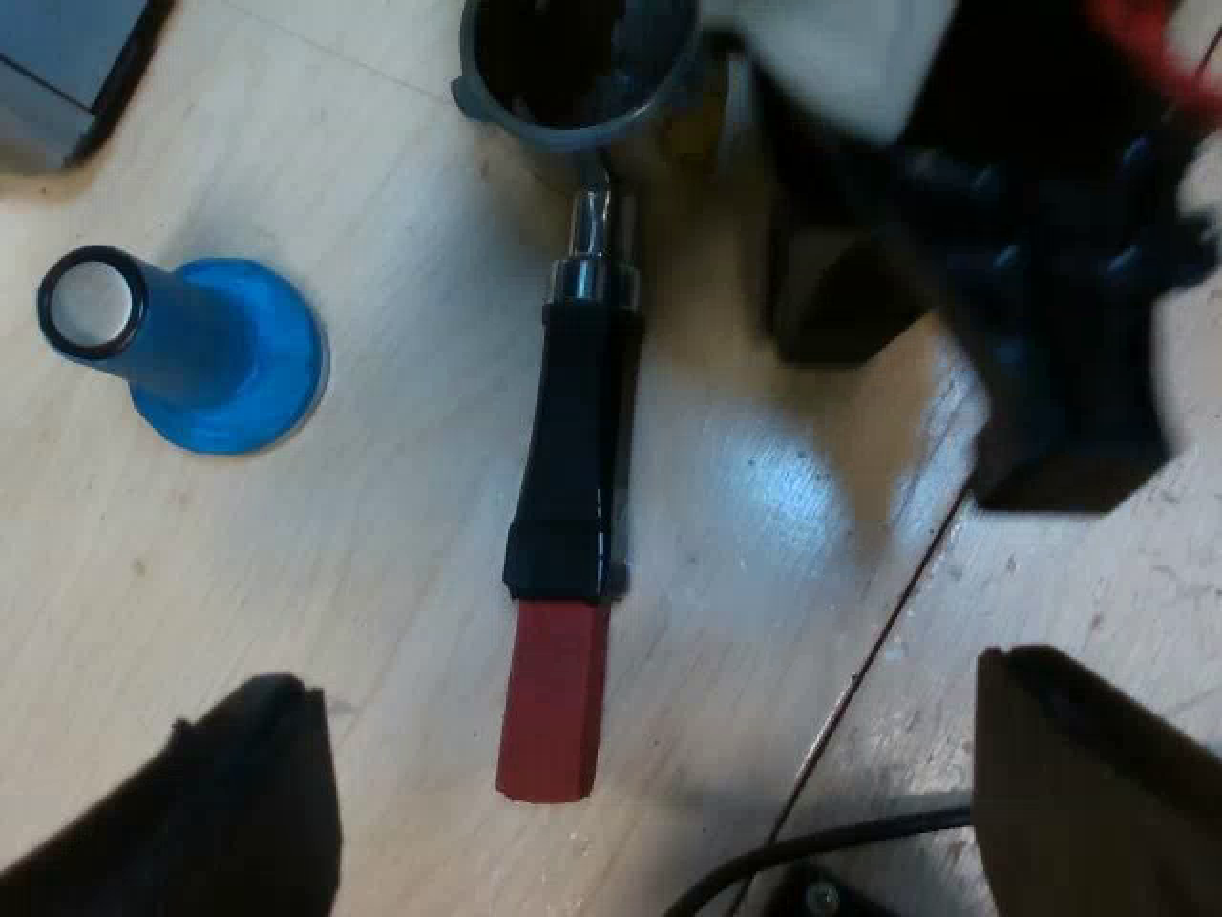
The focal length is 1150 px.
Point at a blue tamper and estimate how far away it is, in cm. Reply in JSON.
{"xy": [210, 356], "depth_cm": 26.7}
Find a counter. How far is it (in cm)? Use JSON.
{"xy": [380, 574], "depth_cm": 29.9}
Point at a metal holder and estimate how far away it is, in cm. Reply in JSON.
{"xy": [573, 381], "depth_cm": 27.5}
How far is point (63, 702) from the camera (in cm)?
30.5
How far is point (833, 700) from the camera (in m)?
0.29
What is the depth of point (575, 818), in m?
0.29
